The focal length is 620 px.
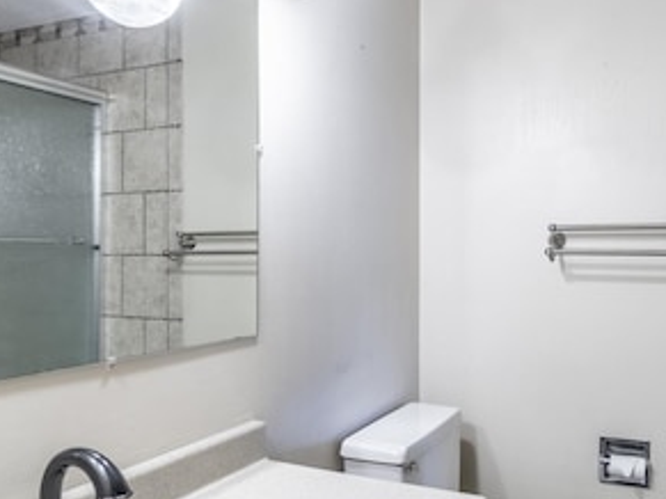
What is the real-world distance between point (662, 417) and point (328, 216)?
4.23 ft

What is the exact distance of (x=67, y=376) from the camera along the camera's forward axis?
3.48 ft

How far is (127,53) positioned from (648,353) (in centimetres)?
177

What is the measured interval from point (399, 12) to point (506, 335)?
4.00 ft

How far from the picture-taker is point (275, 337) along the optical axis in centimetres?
153

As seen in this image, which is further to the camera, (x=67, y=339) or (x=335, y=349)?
(x=335, y=349)

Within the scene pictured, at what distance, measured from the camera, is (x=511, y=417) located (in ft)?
7.16

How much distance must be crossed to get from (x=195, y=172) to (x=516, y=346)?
1.39 meters

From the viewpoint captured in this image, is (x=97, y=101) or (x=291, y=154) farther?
(x=291, y=154)

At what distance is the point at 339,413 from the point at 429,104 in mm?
1217

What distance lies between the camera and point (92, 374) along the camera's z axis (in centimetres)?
110

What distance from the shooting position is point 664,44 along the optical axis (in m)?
1.93

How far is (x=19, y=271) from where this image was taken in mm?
1005

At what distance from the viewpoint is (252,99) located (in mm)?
1464

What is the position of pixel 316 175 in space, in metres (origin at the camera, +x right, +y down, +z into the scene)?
(-0.03, -0.20, 1.69)

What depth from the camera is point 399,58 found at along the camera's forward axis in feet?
7.13

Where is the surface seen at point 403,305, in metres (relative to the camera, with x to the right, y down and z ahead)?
(0.27, 0.21, 2.22)

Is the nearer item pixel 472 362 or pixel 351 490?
pixel 351 490

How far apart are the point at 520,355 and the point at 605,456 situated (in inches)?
17.1

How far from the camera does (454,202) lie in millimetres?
2292

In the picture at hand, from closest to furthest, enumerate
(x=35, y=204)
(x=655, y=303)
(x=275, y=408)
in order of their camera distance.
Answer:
(x=35, y=204)
(x=275, y=408)
(x=655, y=303)

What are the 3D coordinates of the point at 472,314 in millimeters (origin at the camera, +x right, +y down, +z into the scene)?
(533, 247, 2263)

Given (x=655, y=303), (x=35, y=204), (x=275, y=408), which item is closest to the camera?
(x=35, y=204)
